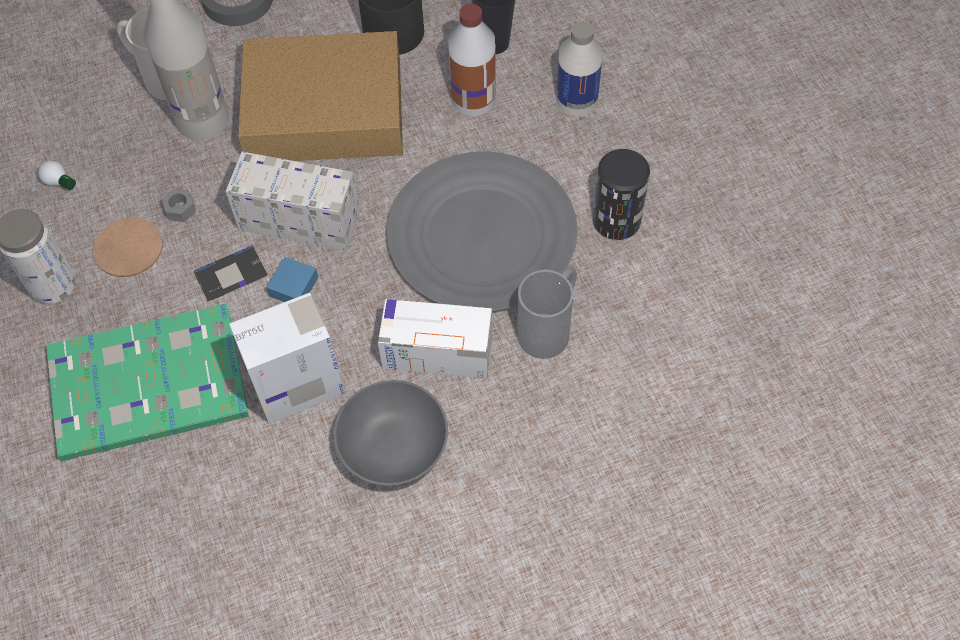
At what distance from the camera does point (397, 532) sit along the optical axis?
4.842 ft

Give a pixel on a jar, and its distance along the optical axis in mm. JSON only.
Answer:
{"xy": [35, 256], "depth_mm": 1538}

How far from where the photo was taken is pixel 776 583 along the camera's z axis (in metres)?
1.438

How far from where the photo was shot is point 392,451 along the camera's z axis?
1.522 meters

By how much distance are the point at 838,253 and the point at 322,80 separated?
29.25 inches

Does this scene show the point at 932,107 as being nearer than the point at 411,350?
No

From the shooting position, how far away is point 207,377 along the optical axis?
156.2 centimetres

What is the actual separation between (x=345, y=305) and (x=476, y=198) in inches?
9.37

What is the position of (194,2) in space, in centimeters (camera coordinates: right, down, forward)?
(-43.5, -48.4, 188.9)

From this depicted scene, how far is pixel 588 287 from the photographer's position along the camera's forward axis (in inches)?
64.35

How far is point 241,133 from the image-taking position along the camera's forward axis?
5.533 feet

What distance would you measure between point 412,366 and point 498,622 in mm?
339

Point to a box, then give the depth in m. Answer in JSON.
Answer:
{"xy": [294, 200], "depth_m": 1.595}

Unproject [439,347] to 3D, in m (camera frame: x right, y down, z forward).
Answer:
(-0.049, 0.034, 1.513)

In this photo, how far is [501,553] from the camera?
1461 mm

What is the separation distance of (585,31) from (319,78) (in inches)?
14.77

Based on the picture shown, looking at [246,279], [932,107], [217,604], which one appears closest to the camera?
[217,604]

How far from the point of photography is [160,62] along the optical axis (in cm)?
162.3

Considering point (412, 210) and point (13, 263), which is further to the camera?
point (412, 210)
